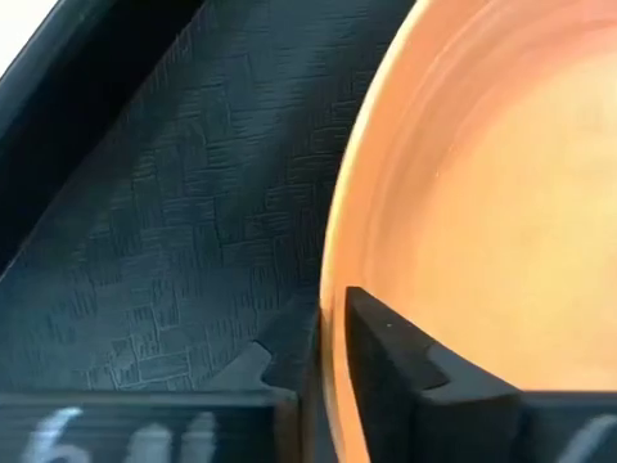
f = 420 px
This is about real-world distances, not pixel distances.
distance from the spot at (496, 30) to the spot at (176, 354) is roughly 14.0 centimeters
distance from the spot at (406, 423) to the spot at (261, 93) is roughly 10.9 centimeters
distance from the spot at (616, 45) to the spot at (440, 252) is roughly 8.2 centimeters
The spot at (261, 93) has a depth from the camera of 13.6 centimeters.
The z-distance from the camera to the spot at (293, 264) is 14.6 centimeters.
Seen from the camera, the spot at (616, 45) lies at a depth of 12.7 centimeters.
